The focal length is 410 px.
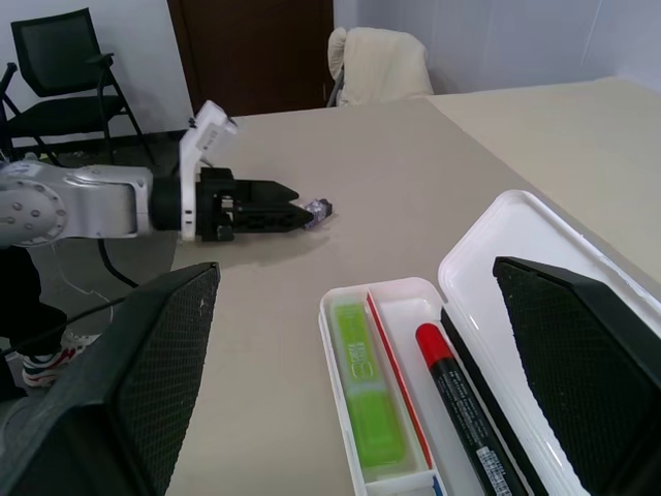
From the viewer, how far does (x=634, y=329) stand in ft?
0.209

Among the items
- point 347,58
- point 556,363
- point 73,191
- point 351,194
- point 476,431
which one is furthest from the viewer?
point 347,58

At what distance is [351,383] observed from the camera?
0.252m

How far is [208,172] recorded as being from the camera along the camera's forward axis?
35.8cm

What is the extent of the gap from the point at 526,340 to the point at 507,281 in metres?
0.015

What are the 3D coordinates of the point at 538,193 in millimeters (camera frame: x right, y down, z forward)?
(236, -59, 449)

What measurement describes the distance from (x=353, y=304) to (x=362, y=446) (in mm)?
106

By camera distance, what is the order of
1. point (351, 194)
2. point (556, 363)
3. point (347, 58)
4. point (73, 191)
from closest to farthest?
1. point (556, 363)
2. point (73, 191)
3. point (351, 194)
4. point (347, 58)

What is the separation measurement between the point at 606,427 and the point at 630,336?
0.015 m

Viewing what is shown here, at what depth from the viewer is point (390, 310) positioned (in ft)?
1.018

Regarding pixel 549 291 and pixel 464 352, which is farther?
pixel 464 352

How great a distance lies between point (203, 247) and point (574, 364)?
1.161ft

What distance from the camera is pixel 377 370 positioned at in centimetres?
25.8

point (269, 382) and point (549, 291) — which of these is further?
point (269, 382)

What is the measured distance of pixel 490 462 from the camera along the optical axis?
0.684 feet

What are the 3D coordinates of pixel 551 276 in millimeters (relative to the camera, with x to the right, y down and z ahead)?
(44, 6, 80)

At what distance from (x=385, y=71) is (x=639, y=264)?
91.6 cm

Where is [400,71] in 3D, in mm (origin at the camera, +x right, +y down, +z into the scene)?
(199, -469, 1085)

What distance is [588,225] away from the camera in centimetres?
39.5

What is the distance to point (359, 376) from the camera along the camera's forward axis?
0.255 m

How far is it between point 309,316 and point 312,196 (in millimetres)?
182

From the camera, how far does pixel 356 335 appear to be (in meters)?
0.279

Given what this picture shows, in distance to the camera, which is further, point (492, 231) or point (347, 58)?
point (347, 58)
